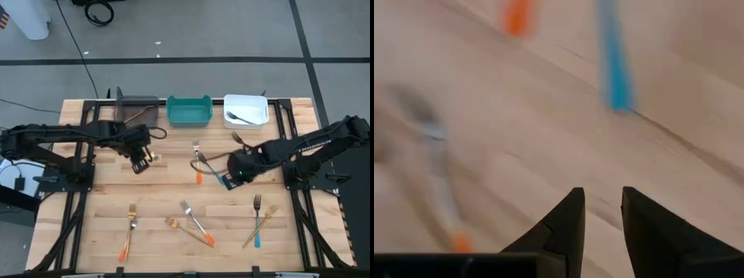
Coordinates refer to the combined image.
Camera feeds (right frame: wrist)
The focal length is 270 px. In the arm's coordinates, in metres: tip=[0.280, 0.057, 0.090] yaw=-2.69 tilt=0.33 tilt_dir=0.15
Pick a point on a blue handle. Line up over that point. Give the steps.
Blue handle: pixel (614, 66)
Spot straight below the gripper: (636, 142)
Gap right in the image ≈ -0.018 m
Gap up in the image ≈ 0.054 m
Image right, in the arm's axes = (cos(yaw), sin(yaw)) = (cos(-2.69), sin(-2.69)) = (-0.900, -0.436)
Image up, in the arm's axes = (-sin(yaw), cos(yaw)) = (0.436, -0.900)
Move = gap right × image right + gap up × image up = -0.018 × (-0.900, -0.436) + 0.054 × (0.436, -0.900) = (0.040, -0.041) m
New position = tip + move = (0.280, 0.057) + (0.040, -0.041) = (0.320, 0.016) m
Length of the move = √(0.040² + (-0.041)²) = 0.057 m
Lined up to begin with (within 0.02 m)? 0.057 ≥ 0.02, so no
